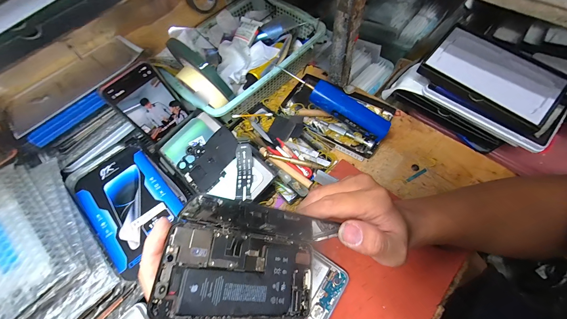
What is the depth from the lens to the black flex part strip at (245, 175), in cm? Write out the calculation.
Edge pixels: (244, 142), (243, 201)
Real size parallel to the image plane: about 8.5 cm
Size in the image = sqrt((244 - 243)^2 + (201 - 142)^2) = 59 px
Focal length: about 240 px
Distance = focal length * real size / size in the image = 240 * 8.5 / 59 = 34.6 cm
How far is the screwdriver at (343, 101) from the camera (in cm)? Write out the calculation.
Edge pixels: (282, 70), (388, 132)
Real size parallel to the image plane: about 19.4 cm
Size in the image = sqrt((388 - 282)^2 + (132 - 70)^2) = 123 px
Distance = focal length * real size / size in the image = 240 * 19.4 / 123 = 37.9 cm
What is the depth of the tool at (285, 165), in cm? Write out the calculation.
Edge pixels: (259, 148), (311, 185)
Real size parallel to the image plane: about 9.7 cm
Size in the image = sqrt((311 - 259)^2 + (185 - 148)^2) = 64 px
Distance = focal length * real size / size in the image = 240 * 9.7 / 64 = 36.4 cm
